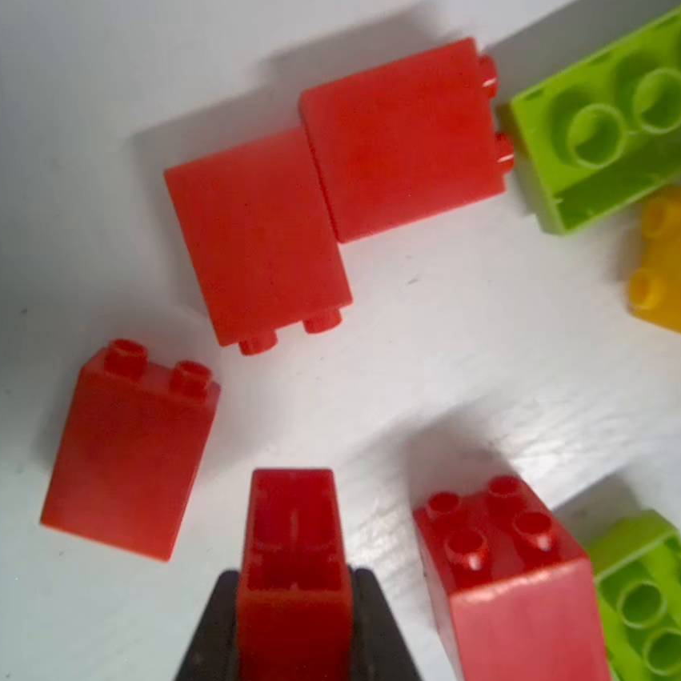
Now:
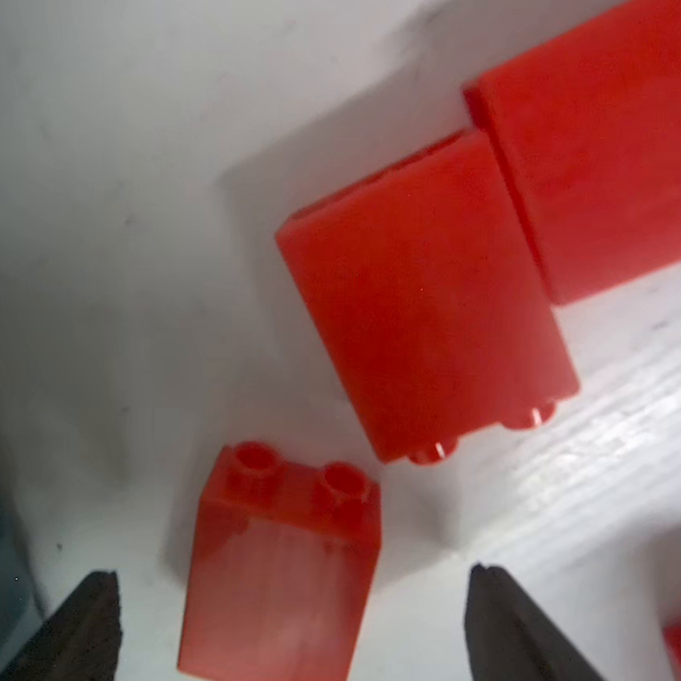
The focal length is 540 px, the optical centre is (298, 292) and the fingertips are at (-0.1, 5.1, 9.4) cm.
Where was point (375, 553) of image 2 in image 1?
[209, 417]
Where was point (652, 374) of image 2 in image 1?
[407, 316]
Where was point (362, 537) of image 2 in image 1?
[202, 411]
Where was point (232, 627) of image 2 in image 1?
[91, 484]
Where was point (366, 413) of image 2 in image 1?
[214, 308]
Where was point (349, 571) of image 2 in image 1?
[189, 435]
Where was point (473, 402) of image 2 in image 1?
[286, 305]
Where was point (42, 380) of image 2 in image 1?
out of view
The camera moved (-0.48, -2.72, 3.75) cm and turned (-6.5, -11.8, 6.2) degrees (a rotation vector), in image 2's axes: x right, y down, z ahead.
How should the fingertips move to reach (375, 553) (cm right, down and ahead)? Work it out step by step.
Match in image 1: (209, 417)
Lens distortion: small
With the camera's turn undone = (209, 417) rotated by (6.5, 11.8, -6.2) degrees = (332, 355)
Disparity in y = 355 - 553 = -198 px
Pixels from centre = 355 - 292 = 63 px
Depth = (focal length * move down - pixels from centre * move ahead) / disparity = (540 * (-2.72) - 63 * 3.75) / (-198) = (-1468.8 - 236.25) / (-198) = -1705.05 / (-198) = 8.6 cm
Right of the camera ~ 1.2 cm
Down from the camera ~ 3.9 cm
From the fingertips = (right, down, depth) - fingertips = (1.2, 3.9, 8.6) - (-0.1, 5.1, 9.4) = (1.3, -1.2, -0.8) cm
Is that point where the fingertips would close? maybe
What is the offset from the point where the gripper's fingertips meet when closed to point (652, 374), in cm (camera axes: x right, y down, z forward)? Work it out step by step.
Match in image 1: (407, 316)
Lens distortion: small
With the camera's turn undone = (407, 316) rotated by (6.5, 11.8, -6.2) degrees = (529, 235)
Disparity in y = 235 - 374 = -139 px
Pixels from centre = 235 - 292 = -57 px
Depth = (focal length * move down - pixels from centre * move ahead) / disparity = (540 * (-2.72) - (-57) * 3.75) / (-139) = (-1468.8 - (-213.75)) / (-139) = -1255.05 / (-139) = 9.0 cm
Right of the camera = (x - centre x) * depth / focal length = (652 - 298) * 9.0 / 540 = 5.9 cm
Down from the camera = (y - centre y) * depth / focal length = (374 - 292) * 9.0 / 540 = 1.4 cm
From the fingertips = (right, down, depth) - fingertips = (5.9, 1.4, 9.0) - (-0.1, 5.1, 9.4) = (6.0, -3.7, -0.4) cm
Is that point where the fingertips would close? no
